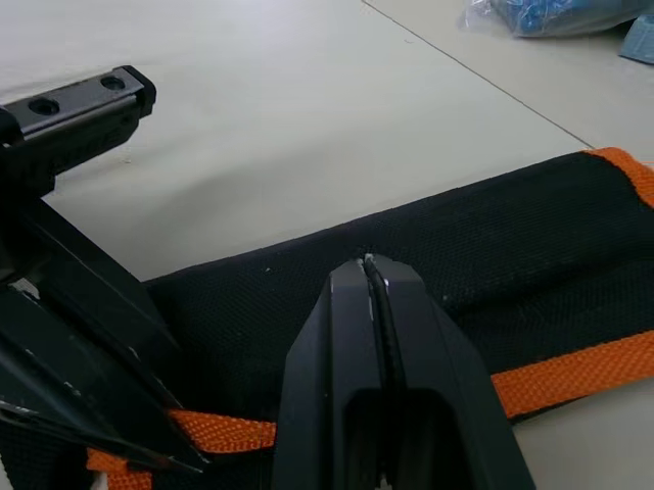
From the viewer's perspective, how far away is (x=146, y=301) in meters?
0.10

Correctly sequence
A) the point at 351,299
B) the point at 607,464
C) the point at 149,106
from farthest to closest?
the point at 149,106 > the point at 607,464 > the point at 351,299

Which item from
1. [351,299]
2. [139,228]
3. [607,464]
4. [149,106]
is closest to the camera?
[351,299]

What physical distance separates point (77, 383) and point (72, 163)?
6.5 centimetres

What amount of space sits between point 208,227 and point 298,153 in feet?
0.18

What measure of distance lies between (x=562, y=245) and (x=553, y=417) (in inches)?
2.06

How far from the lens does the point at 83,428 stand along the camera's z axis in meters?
0.07

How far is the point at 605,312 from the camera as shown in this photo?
0.11 metres

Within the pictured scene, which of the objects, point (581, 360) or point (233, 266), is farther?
point (233, 266)

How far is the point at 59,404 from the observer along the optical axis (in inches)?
2.78

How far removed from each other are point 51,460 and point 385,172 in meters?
0.14

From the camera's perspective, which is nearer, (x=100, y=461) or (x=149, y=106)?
(x=100, y=461)

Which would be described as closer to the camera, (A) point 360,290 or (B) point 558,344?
(A) point 360,290

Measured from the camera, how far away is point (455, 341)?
0.07m

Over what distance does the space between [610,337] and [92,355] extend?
0.407 feet

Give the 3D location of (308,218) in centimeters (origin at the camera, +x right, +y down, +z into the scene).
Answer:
(-0.7, -0.9, 15.5)

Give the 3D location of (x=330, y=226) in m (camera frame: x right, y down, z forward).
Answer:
(0.001, -0.006, 0.151)

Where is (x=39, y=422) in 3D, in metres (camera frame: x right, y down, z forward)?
(-0.050, 0.031, 0.070)

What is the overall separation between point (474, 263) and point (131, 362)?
9.3 centimetres

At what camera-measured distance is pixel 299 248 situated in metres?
0.13

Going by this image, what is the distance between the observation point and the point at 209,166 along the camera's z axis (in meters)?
0.17

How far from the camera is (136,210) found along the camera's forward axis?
0.515 ft

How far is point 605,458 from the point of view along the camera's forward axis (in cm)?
9.5
